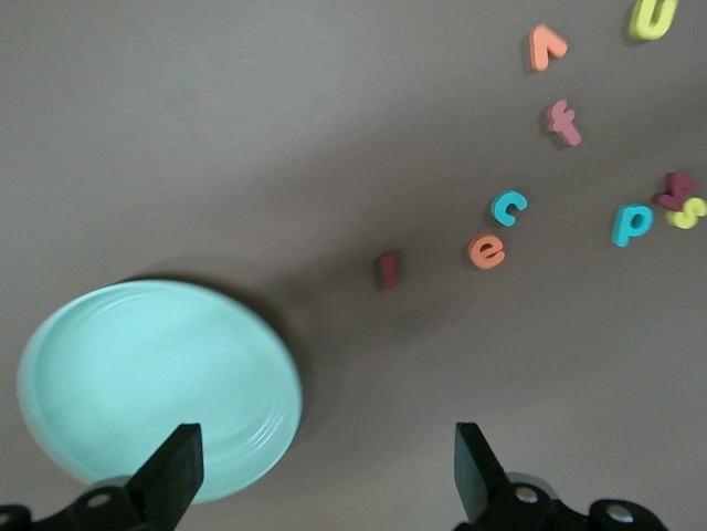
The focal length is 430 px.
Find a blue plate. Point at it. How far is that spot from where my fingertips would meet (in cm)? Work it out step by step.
Where the fingertips would meet: at (330, 432), depth ≈ 16.4 cm
Blue plate: at (138, 358), depth ≈ 32.4 cm
Forward = object depth - fingertip depth = 32.4 - 16.4 = 16.0 cm
Right of the fingertips ≈ -15.6 cm
Down from the fingertips ≈ 0.5 cm
Straight-line distance = √(forward² + right² + down²) = √(16.0² + (-15.6)² + 0.5²) = 22.4 cm
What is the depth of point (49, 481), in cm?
36.4
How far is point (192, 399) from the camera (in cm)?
33.9
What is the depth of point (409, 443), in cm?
38.0
